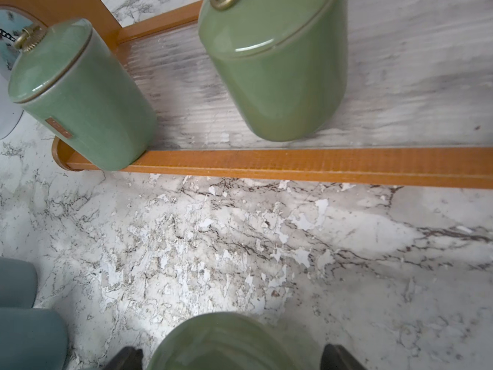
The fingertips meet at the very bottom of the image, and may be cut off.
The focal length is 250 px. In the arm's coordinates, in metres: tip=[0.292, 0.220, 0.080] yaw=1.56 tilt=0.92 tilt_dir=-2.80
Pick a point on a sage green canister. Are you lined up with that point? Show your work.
Sage green canister: at (276, 43)
Going straight down, the gripper lands at: (226, 362)
Error right in the image ≈ 0.032 m
Error up in the image ≈ 0.121 m
Image right, in the arm's axes = (cos(yaw), sin(yaw)) = (cos(1.56), sin(1.56)) = (0.011, 1.000)
Image up, in the arm's axes = (-sin(yaw), cos(yaw)) = (-1.000, 0.011)
Move = error right × image right + error up × image up = 0.032 × (0.011, 1.000) + 0.121 × (-1.000, 0.011) = (-0.121, 0.033) m
Goal = tip + move = (0.292, 0.220) + (-0.121, 0.033) = (0.171, 0.253) m
Length of the move = √((-0.121)² + 0.033²) = 0.125 m
Lined up (within 0.02 m)? 0.125 ≥ 0.02, so no
